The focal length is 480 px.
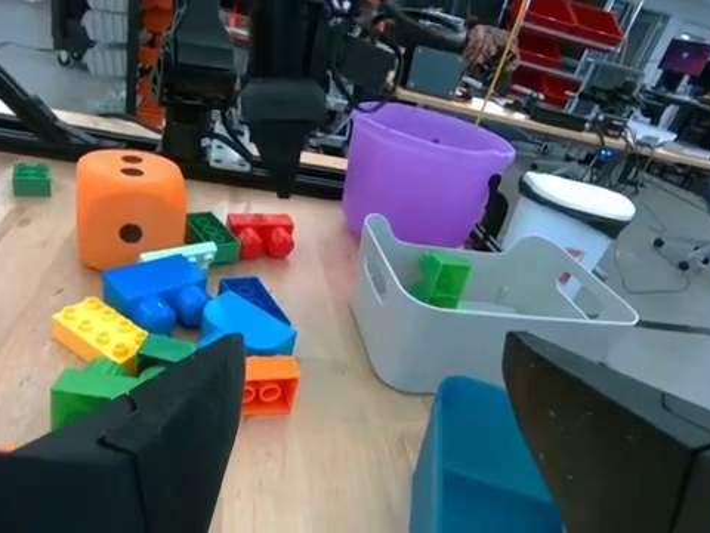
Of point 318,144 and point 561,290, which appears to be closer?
point 561,290

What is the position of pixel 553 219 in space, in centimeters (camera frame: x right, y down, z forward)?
(76.6, -18.0, 189.8)

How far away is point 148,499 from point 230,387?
0.03 m

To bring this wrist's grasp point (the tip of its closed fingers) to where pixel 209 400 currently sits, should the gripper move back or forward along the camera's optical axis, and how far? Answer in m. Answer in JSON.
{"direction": "back", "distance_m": 0.029}

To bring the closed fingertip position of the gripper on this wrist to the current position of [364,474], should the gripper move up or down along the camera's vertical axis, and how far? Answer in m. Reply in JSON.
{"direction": "down", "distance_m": 0.103}

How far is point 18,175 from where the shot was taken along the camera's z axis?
0.44 metres

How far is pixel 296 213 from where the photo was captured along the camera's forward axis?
56.8 centimetres

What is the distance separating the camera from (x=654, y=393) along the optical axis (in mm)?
76

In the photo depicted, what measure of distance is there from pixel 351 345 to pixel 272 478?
139 mm

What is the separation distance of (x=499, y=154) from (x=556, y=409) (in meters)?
0.42

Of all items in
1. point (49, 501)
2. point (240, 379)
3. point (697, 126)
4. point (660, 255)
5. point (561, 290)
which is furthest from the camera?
point (697, 126)

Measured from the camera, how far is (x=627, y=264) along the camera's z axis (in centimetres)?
316.4

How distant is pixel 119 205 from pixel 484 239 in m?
0.40

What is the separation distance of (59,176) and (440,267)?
41.1 centimetres

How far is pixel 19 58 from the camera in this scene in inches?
135.74

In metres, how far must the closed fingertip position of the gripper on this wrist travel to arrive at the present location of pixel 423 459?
0.17

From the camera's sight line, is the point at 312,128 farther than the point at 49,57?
No

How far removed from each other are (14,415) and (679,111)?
5679 mm

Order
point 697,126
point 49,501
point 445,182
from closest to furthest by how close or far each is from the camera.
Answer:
point 49,501, point 445,182, point 697,126

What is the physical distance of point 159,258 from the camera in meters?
0.36

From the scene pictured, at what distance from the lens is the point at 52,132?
0.52m

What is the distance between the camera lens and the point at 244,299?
0.36m

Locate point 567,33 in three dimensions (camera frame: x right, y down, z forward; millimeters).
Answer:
(1716, -1890, 3976)

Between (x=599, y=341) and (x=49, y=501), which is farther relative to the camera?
(x=599, y=341)

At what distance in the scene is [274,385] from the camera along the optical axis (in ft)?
0.95

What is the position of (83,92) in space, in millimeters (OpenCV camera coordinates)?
(-1840, -1178, 3123)

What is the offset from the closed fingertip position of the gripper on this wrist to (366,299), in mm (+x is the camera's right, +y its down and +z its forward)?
(4, 7, 270)
